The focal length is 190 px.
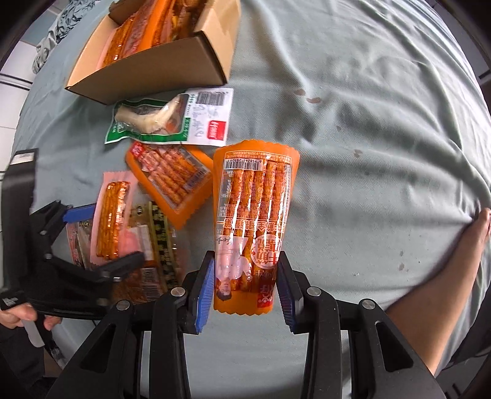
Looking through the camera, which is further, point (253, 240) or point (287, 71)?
point (287, 71)

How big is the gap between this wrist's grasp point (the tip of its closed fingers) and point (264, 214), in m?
0.04

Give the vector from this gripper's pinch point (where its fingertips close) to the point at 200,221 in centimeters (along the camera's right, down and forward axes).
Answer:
(-4.3, -2.3, 3.4)

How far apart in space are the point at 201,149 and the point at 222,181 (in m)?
0.07

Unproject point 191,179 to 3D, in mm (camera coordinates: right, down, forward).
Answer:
(-50, -23, 161)

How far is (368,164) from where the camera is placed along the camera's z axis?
0.477 feet

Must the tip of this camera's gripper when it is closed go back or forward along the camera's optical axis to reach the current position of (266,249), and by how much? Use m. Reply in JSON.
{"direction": "back", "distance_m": 0.029}

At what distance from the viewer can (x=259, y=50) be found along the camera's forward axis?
152 millimetres

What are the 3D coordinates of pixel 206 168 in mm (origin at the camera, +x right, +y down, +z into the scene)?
(-36, -31, 159)

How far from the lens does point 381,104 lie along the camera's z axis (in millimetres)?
143

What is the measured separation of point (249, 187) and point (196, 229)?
0.277 ft

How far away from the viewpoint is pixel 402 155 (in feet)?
0.47

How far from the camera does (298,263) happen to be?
0.15 m

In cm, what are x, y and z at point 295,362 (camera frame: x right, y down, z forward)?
(5.1, 17.2, 15.5)

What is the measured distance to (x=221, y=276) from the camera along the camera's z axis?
0.10 meters

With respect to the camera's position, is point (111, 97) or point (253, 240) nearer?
point (253, 240)

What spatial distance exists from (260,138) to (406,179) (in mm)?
149

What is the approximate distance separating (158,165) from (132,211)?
5.4cm

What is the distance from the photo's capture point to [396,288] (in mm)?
143

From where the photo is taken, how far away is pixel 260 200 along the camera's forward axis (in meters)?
0.10

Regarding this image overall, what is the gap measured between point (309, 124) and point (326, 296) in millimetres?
138

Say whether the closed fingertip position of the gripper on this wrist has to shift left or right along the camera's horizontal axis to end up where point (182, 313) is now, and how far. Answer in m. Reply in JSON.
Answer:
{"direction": "left", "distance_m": 0.028}

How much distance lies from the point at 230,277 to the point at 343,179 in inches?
4.67

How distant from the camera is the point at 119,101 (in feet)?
0.57
